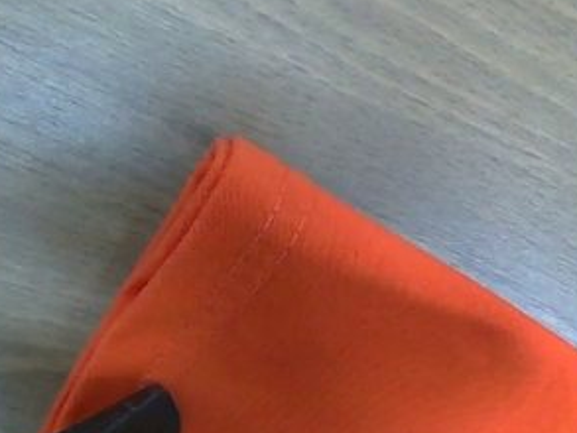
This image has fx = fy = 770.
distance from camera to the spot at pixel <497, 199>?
16.6 cm

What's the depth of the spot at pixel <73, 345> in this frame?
15.4 cm

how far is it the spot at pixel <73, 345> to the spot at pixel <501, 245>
9.0 cm

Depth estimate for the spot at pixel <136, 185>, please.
15.5 cm

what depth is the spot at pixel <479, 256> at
16.6 cm

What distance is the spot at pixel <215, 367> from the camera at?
15.5 cm

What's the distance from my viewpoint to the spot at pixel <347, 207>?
15.9 cm

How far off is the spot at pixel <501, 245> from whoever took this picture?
16.7 cm

